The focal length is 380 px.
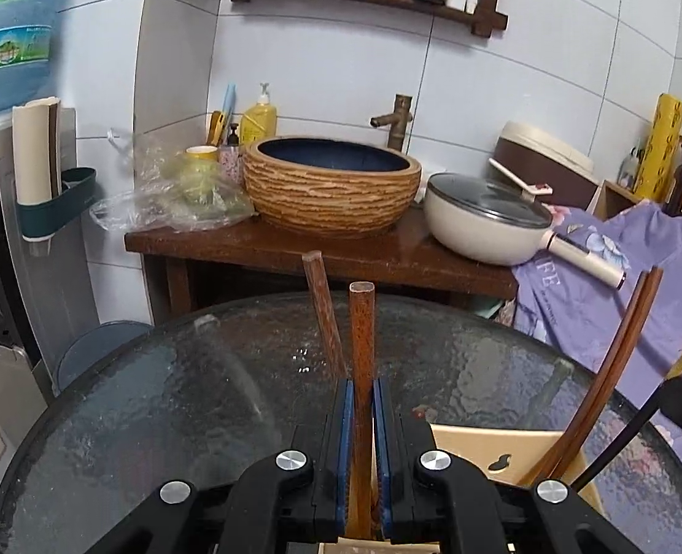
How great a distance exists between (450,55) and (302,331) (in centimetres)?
86.1

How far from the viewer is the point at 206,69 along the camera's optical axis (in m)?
0.885

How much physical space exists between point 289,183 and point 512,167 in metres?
0.553

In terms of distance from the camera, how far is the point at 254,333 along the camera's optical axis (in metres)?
0.469

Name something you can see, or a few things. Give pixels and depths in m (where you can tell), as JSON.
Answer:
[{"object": "brown wooden chopstick", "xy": [362, 343], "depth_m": 0.127}, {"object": "round glass table", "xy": [169, 405]}]

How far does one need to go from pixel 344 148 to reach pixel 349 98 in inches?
6.43

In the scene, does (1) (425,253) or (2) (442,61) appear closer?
(1) (425,253)

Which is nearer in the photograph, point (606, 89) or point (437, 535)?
point (437, 535)

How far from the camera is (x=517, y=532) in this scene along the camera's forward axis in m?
0.058

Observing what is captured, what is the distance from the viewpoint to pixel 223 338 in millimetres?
451

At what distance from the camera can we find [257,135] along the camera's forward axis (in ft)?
3.053

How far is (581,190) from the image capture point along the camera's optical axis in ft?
2.669

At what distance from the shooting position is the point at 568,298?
667 mm

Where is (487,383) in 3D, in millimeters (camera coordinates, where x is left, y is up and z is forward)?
(-184, -134, 436)

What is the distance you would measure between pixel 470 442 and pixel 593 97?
47.34 inches

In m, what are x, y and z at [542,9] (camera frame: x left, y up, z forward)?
(-0.569, 0.793, 0.774)

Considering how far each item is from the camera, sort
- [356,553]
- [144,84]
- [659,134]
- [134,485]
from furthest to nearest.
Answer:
[659,134] > [144,84] > [134,485] > [356,553]

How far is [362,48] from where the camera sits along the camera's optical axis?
34.86 inches
